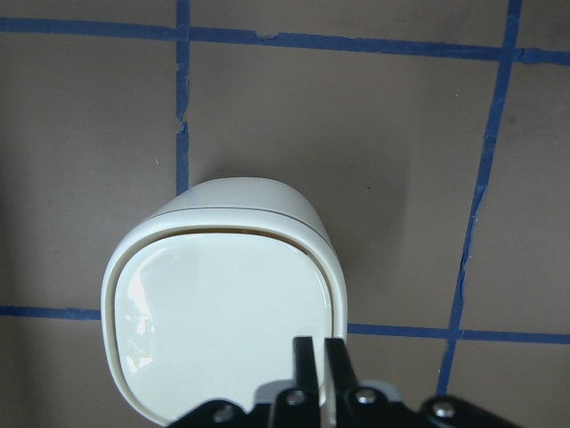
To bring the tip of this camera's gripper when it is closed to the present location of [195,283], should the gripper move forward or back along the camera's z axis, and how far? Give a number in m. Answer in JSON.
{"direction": "forward", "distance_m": 0.048}

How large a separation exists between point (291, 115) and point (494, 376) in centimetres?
30.5

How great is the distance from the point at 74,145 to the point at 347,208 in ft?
0.738

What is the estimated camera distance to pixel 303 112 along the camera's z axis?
0.322 m

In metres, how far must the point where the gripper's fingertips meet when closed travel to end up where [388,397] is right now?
0.044

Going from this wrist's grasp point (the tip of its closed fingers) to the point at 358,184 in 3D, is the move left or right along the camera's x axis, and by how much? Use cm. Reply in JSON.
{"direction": "right", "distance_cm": 4.7}

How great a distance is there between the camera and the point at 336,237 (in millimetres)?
350

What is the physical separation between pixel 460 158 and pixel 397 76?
0.083 metres

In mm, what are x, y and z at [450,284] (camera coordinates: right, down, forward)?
(142, 62, 361)

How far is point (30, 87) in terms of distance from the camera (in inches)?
12.43

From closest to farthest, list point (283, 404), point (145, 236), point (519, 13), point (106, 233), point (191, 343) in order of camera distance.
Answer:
1. point (283, 404)
2. point (145, 236)
3. point (191, 343)
4. point (519, 13)
5. point (106, 233)

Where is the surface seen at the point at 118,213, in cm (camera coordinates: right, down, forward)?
(-13.9, 0.0, 34.4)

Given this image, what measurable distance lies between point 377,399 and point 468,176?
0.268m

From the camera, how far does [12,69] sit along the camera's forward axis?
312 mm

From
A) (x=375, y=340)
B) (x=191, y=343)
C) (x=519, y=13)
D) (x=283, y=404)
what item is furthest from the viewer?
(x=375, y=340)

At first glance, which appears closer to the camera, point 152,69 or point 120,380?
point 120,380

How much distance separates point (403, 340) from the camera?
0.376 metres

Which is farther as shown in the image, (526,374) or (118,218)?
(526,374)

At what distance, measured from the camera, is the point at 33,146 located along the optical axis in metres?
0.328

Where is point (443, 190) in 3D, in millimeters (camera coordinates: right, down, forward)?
(128, -19, 339)

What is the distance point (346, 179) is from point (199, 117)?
12.6 centimetres

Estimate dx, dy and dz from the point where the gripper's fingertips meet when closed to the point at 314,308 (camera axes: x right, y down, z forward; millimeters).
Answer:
(3, -8, 55)

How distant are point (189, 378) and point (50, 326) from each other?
216 mm

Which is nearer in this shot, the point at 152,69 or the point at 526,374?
the point at 152,69

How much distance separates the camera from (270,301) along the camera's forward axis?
213mm

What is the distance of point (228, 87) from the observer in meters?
0.316

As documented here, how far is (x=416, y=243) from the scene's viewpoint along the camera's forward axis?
1.152ft
